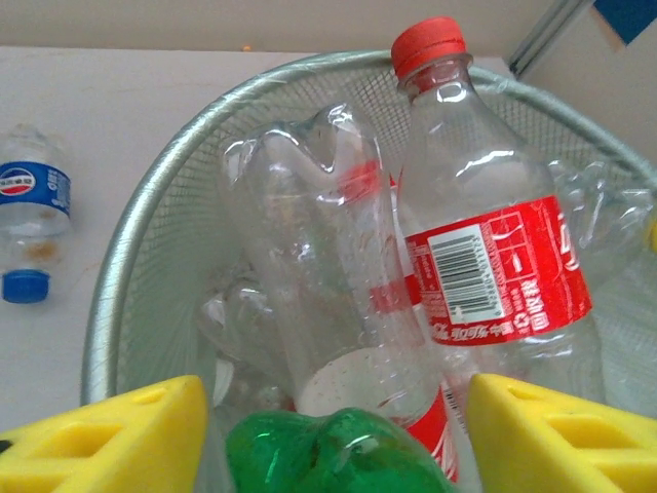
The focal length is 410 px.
[request] How far do the fingertips need to slide left or right to match up with the blue-capped bottle?
[reply] left by 24.8 cm
[request] Robot self-check: advance 40 cm in gripper direction; still short of the blue-capped bottle?
[reply] no
